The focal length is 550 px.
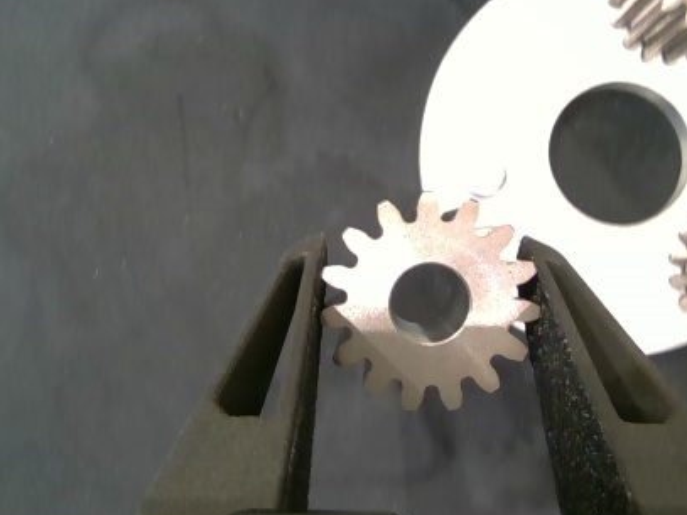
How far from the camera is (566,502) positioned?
88 mm

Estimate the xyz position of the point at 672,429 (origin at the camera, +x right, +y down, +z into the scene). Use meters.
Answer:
(0.045, 0.024, 0.072)

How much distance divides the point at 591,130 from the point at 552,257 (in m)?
0.11

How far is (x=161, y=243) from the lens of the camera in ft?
0.65

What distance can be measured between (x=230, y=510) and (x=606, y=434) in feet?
0.17

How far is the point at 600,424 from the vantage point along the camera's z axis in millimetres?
74

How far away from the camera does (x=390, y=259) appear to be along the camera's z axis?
4.11 inches

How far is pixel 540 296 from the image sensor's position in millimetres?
102

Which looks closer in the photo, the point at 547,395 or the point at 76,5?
the point at 547,395

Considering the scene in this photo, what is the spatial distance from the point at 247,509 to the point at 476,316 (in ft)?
0.18

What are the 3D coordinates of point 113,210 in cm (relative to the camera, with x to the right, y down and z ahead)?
(-8.2, -1.7, 20.1)

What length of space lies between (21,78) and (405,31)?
0.14 meters

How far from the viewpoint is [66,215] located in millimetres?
201

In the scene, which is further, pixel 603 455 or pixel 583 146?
pixel 583 146

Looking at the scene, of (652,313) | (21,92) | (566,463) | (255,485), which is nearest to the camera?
(255,485)

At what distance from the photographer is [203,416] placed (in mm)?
76

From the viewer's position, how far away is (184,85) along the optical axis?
0.20 meters
